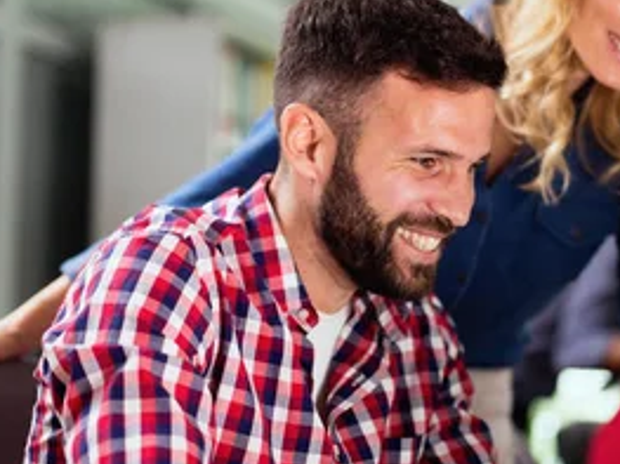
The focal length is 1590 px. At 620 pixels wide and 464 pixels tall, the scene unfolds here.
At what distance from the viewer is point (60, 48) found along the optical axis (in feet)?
20.3

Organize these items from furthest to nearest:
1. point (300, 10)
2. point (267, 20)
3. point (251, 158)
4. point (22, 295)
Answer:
point (267, 20)
point (22, 295)
point (251, 158)
point (300, 10)

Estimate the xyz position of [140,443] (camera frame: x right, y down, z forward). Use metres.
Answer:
(-0.11, 0.14, 1.07)

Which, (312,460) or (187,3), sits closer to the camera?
(312,460)

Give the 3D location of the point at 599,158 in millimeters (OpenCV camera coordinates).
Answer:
(356, -90, 1937)

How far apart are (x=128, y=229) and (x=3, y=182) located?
4.65 meters

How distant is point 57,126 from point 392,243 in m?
5.09

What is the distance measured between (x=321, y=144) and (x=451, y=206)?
0.13 meters

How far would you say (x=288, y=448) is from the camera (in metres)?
1.29

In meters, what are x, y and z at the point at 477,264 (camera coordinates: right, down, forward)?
(0.21, 0.04, 2.01)

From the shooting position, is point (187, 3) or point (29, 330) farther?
point (187, 3)

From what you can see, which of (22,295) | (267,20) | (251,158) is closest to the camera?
(251,158)

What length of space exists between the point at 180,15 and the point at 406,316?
17.2 ft

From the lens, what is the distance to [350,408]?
1380 millimetres

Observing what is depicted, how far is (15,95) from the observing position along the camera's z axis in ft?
19.4

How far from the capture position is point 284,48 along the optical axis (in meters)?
1.45

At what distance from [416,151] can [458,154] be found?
0.04 meters

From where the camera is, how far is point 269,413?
1.28 metres

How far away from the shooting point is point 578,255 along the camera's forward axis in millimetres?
2013

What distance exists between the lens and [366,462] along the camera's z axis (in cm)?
138

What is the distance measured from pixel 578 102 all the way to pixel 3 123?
4154 mm

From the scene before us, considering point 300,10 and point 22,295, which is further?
point 22,295

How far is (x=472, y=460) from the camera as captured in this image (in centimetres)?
144
